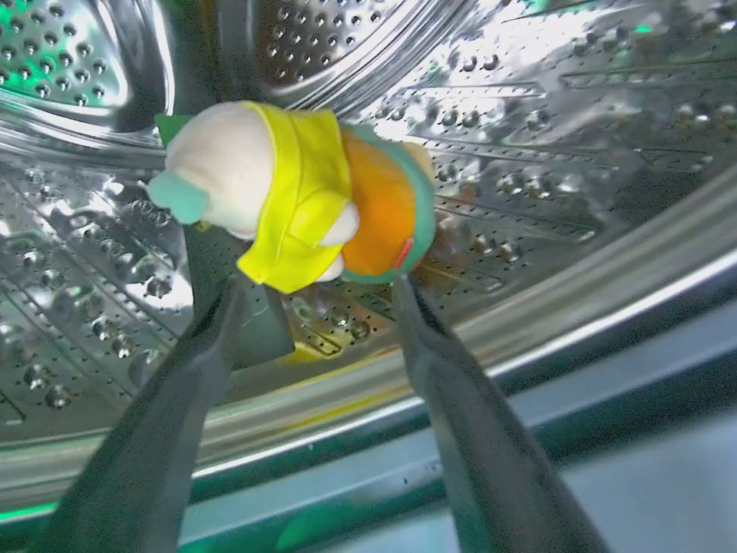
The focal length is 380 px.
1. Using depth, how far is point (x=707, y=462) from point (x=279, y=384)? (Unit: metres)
~0.122 metres
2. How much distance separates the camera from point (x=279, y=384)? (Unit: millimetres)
~133 millimetres
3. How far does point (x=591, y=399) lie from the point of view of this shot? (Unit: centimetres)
~11.7 centimetres
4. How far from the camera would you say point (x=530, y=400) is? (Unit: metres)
~0.121 metres
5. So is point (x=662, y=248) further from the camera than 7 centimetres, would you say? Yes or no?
yes
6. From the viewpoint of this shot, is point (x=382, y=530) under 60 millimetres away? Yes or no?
no
